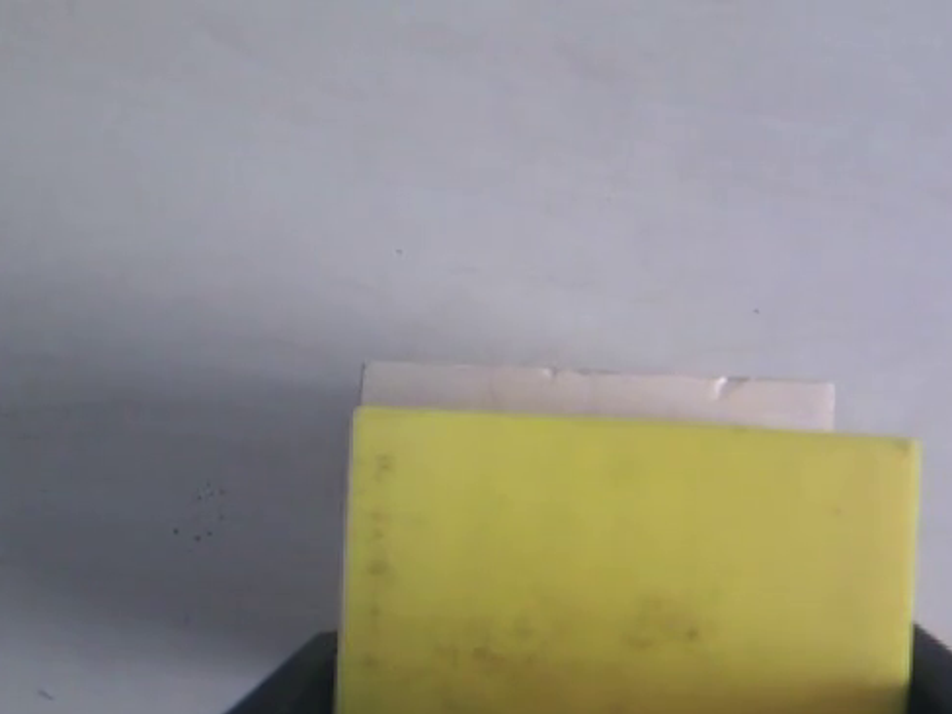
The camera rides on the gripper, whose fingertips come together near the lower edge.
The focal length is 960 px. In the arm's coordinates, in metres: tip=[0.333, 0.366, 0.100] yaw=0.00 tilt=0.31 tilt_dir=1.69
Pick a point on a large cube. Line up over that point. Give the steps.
Large cube: at (594, 396)
Spot straight below the gripper: (612, 700)
Offset right in the image ~ -0.004 m
Offset up in the image ~ 0.037 m
Image right, in the arm's axes = (cos(yaw), sin(yaw)) = (cos(0.00), sin(0.00)) = (1.000, 0.000)
Image up, in the arm's axes = (-sin(yaw), cos(yaw)) = (0.000, 1.000)
Move = offset right * image right + offset up * image up = -0.004 * (1.000, 0.000) + 0.037 * (0.000, 1.000) = (-0.004, 0.037) m
New position = tip + move = (0.333, 0.366) + (-0.004, 0.037) = (0.329, 0.403) m
Distance to move = sqrt((-0.004)**2 + 0.037**2) = 0.037 m
Already lined up (within 0.02 m)? 0.037 >= 0.02, so no
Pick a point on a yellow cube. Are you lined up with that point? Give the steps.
Yellow cube: at (623, 666)
Spot straight below the gripper: (612, 700)
Offset right in the image ~ 0.001 m
Offset up in the image ~ 0.009 m
Image right, in the arm's axes = (cos(yaw), sin(yaw)) = (cos(0.00), sin(0.00)) = (1.000, 0.000)
Image up, in the arm's axes = (-sin(yaw), cos(yaw)) = (0.000, 1.000)
Move = offset right * image right + offset up * image up = 0.001 * (1.000, 0.000) + 0.009 * (0.000, 1.000) = (0.001, 0.009) m
New position = tip + move = (0.333, 0.366) + (0.001, 0.009) = (0.334, 0.375) m
Distance to move = sqrt(0.001**2 + 0.009**2) = 0.009 m
Lined up (within 0.02 m)? 0.009 < 0.02, so yes
